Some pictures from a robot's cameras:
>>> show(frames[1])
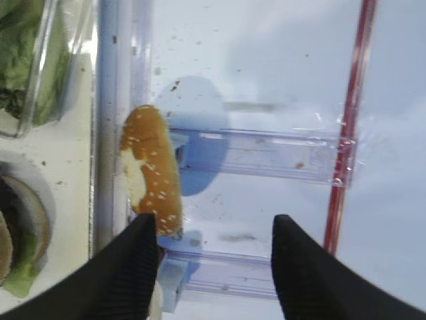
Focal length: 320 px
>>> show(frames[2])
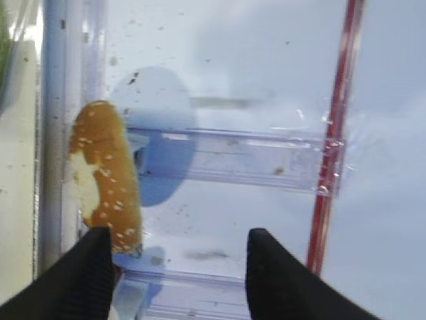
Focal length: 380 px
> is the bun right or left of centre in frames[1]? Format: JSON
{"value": "left"}
